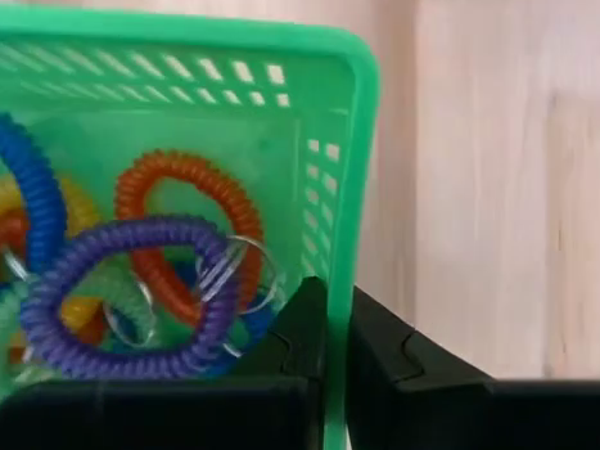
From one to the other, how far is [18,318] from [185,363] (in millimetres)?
49

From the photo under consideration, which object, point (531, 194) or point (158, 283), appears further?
point (531, 194)

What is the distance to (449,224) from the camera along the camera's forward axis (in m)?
0.144

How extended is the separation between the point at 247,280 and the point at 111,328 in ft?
0.149

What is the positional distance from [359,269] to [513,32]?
97 millimetres

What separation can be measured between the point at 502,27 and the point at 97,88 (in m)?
0.135

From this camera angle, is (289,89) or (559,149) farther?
(559,149)

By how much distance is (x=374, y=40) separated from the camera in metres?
0.143

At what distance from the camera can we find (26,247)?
114 mm

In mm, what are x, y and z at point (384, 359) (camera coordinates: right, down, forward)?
(13, 21, 65)

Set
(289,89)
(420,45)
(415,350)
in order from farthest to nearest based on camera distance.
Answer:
1. (420,45)
2. (289,89)
3. (415,350)

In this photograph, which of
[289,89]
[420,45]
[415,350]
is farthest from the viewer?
[420,45]

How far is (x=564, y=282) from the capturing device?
145 mm

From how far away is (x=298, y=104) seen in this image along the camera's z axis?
0.124m

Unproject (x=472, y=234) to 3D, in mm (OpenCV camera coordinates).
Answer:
(59, 3, 145)

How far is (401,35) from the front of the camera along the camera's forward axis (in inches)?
5.65

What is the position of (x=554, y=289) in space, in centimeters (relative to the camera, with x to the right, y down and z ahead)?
(8.8, 2.3, 14.5)

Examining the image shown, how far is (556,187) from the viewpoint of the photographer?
14.5cm

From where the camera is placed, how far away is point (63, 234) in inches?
4.62

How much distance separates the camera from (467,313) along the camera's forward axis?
0.145m

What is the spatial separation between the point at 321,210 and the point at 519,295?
78 millimetres

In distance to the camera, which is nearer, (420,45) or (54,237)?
(54,237)
